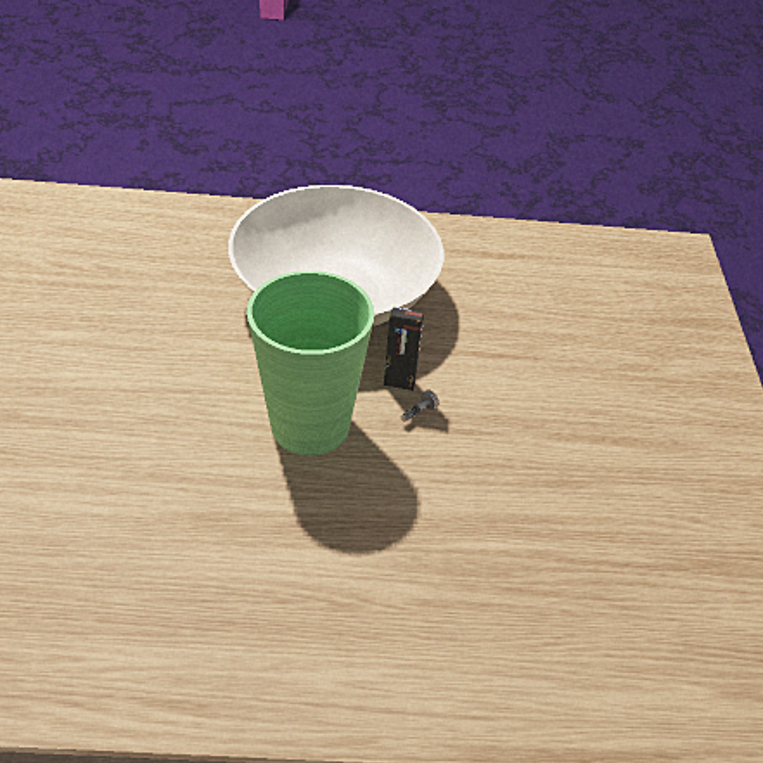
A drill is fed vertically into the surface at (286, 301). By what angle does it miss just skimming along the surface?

7 degrees.

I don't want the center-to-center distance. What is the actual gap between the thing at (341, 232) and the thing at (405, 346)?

1.7 centimeters.

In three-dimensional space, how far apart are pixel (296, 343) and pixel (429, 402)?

10.5 centimeters.

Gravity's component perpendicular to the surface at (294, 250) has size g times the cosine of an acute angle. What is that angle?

39 degrees.

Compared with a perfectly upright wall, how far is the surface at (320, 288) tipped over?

6 degrees.

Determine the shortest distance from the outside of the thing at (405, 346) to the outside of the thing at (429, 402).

1.1 centimeters.

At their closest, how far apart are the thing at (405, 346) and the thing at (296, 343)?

3.1 centimeters.

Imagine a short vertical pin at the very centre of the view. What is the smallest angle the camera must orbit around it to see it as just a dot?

45 degrees.

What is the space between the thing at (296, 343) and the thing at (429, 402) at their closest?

3.5 centimeters.

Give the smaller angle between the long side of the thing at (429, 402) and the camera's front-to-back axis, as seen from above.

42 degrees.

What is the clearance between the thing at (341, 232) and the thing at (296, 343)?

2.9 centimeters.

